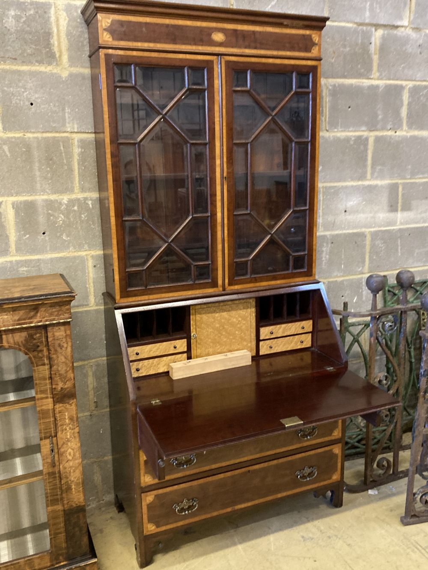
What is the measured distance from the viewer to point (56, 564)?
1759 millimetres

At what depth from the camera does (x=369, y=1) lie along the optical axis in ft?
7.44

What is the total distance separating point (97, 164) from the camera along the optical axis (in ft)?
6.35

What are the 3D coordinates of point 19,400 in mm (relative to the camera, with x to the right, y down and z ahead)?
(-625, 370, 1645)

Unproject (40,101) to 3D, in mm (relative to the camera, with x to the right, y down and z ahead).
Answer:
(-618, -657, 1833)

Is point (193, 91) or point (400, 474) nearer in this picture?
point (193, 91)

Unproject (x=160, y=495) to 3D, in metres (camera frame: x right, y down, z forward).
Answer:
(-0.19, 0.75, 1.82)

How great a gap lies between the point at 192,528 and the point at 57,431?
0.79 meters

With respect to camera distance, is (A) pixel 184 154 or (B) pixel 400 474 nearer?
(A) pixel 184 154

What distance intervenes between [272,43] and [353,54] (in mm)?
654

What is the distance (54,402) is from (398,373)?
149 centimetres

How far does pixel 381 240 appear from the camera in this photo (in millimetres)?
2553

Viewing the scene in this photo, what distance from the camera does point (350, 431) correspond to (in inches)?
102

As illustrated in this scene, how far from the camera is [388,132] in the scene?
2453 millimetres

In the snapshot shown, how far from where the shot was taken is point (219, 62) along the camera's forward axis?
1747mm

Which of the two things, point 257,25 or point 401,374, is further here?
point 401,374

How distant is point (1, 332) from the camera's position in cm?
154

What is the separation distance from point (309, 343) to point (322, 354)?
3.3 inches

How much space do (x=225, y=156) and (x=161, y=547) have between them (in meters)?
1.50

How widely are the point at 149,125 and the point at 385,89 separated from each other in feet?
4.21

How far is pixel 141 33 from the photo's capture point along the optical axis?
1.63 meters
